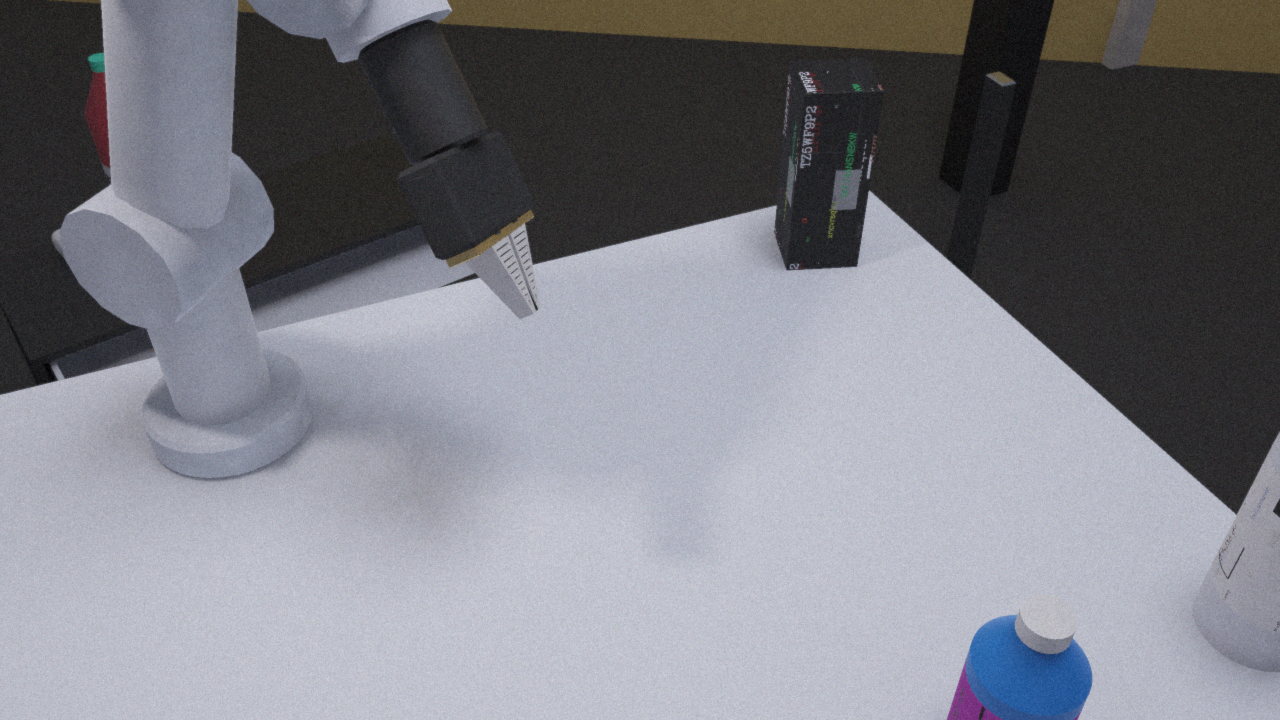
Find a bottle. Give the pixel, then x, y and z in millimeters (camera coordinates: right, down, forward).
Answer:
[1025, 666], at (209, 166, 602)

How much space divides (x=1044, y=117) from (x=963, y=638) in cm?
264.7

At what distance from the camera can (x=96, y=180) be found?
9.289 ft

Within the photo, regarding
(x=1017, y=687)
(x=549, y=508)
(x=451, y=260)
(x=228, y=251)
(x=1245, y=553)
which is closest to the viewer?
(x=1017, y=687)

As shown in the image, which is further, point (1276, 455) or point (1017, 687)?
point (1276, 455)

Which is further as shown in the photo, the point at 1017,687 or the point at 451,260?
the point at 451,260

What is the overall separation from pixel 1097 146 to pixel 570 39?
5.226 feet

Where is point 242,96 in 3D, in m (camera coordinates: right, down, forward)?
(-1.142, -0.757, 3.187)

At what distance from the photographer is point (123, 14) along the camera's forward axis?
63.4 cm

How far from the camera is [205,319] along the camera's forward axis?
31.84 inches

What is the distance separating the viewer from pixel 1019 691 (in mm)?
603

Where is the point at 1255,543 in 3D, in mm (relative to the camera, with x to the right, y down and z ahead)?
(385, 115, 694)

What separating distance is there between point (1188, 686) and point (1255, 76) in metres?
3.128

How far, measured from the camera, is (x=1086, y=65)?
10.965 feet

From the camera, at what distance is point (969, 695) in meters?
0.633

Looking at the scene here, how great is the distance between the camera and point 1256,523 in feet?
2.267

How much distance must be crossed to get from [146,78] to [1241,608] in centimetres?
76.2

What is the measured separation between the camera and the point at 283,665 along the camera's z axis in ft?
2.431
